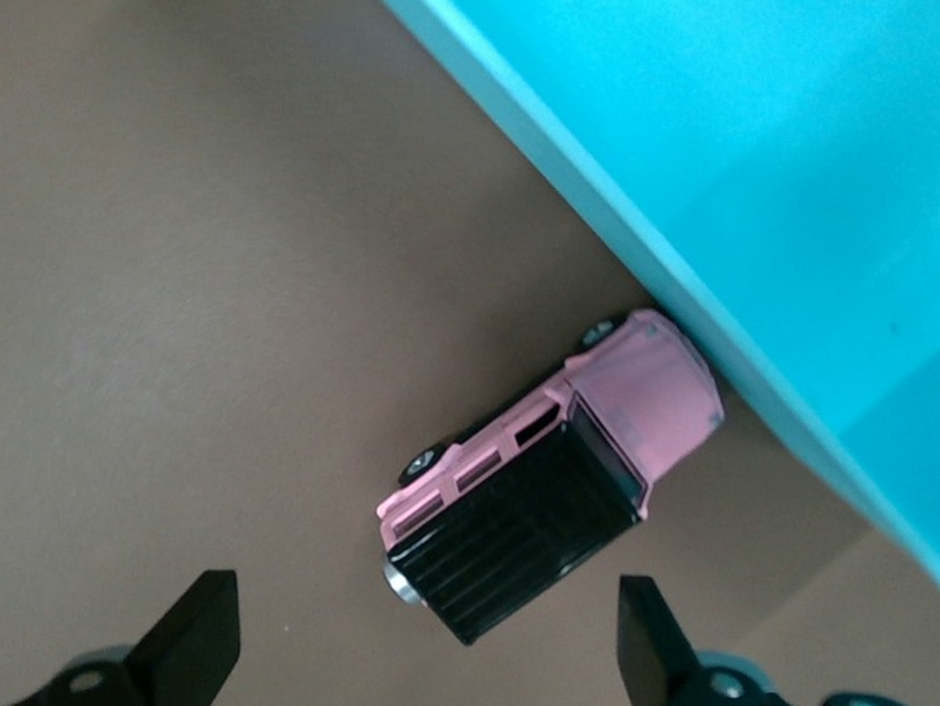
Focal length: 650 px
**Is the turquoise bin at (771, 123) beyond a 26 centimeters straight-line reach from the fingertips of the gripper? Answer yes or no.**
No.

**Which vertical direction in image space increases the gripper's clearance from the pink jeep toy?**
Down.

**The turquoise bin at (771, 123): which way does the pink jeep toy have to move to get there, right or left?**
Right.

